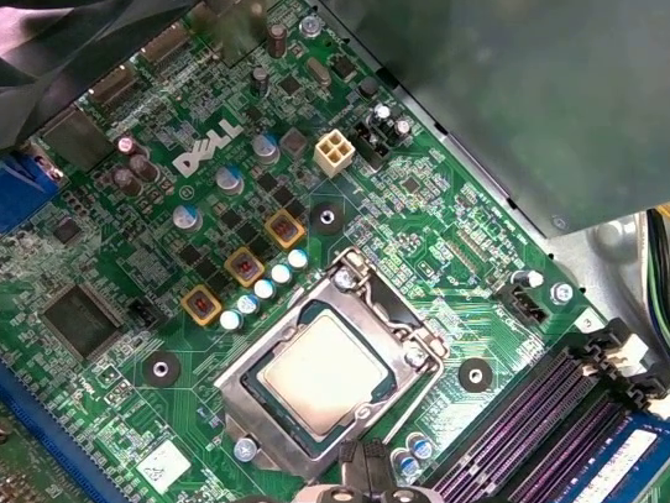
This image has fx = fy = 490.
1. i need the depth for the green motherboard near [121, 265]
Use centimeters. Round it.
16 centimeters.
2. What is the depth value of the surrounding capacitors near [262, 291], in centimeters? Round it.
16 centimeters.
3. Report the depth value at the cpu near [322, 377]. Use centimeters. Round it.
16 centimeters.
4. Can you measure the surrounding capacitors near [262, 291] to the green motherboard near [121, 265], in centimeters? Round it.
5 centimeters.
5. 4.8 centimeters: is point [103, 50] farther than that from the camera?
Yes.
